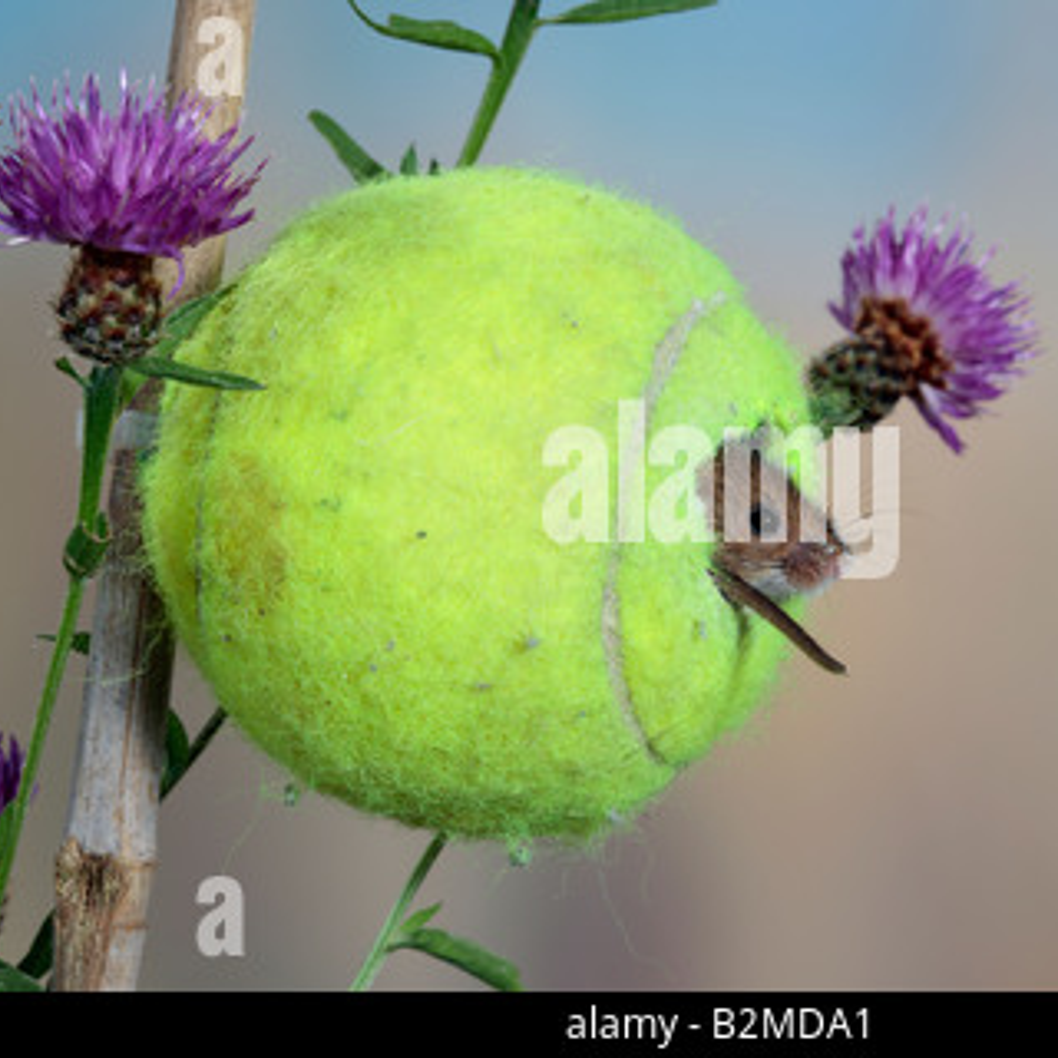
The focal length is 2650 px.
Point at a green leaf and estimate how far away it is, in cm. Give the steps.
Location: (193, 375)
Endpoints: (127, 365), (262, 388)
Span in the image = √((262 − 127)² + (388 − 365)²) = 137 px
True span ≈ 1.4 cm
Distance from the camera = focal length × true span ÷ span in the image = 2650 × 1.4 ÷ 137 = 27.1 cm
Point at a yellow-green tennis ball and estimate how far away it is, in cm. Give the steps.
Location: (444, 500)
Endpoints: (457, 831), (464, 176)
Span in the image = √((464 − 457)² + (831 − 176)²) = 655 px
True span ≈ 6.6 cm
Distance from the camera = focal length × true span ÷ span in the image = 2650 × 6.6 ÷ 655 = 26.7 cm
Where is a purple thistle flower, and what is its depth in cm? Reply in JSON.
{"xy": [120, 173], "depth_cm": 26.7}
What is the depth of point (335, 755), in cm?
27.2
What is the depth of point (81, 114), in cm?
26.8
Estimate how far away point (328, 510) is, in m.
0.263
